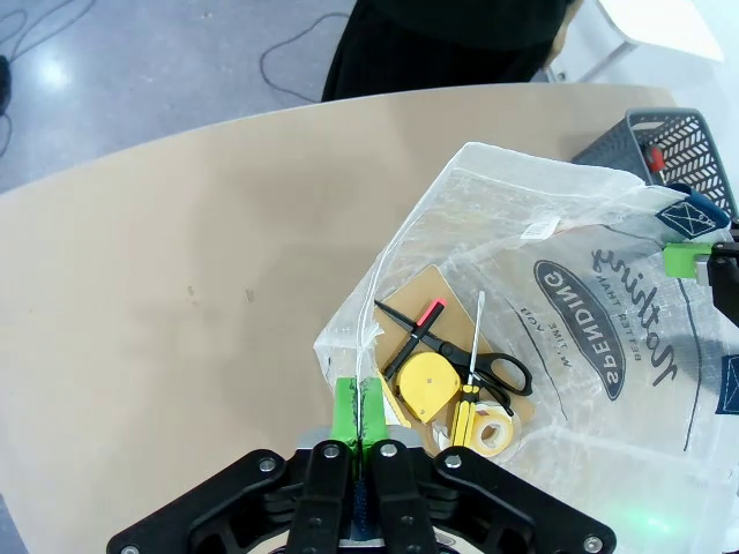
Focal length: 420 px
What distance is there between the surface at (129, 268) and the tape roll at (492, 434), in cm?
They're about 39.7 cm apart.

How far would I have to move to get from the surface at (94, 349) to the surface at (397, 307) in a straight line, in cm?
It's about 31.9 cm.

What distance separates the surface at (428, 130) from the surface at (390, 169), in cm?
roughly 7.5 cm

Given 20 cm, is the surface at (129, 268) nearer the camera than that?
No.

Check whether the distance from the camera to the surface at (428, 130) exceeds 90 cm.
No.

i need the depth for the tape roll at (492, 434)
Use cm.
Depth: 37.1 cm.

